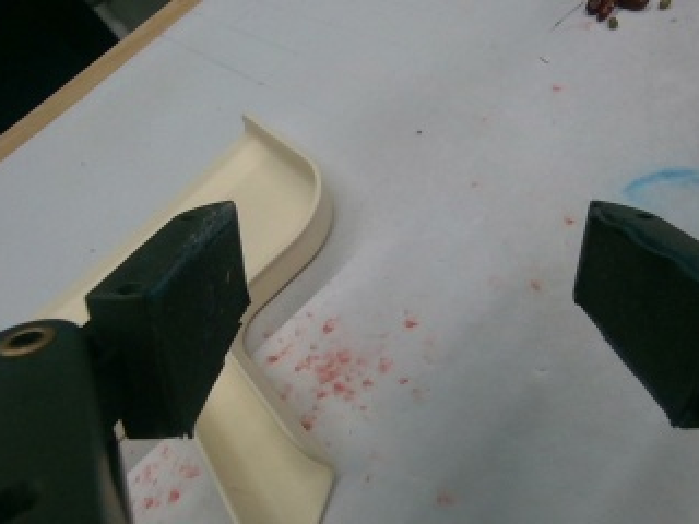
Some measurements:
ok so point (x=134, y=38) and point (x=464, y=263), which one is further away from the camera in this shot Point (x=134, y=38)
In this picture, how far from the camera is point (x=263, y=372)? 0.183 metres
From the viewpoint of this shot, is point (x=285, y=29) under 0.1 metres away? (Y/N) N
I'd like the distance from the camera to point (x=241, y=38). 0.335 metres
i need the depth for point (x=479, y=228) 0.181 metres
Estimate the distance between the camera and point (x=461, y=420). 0.146 metres
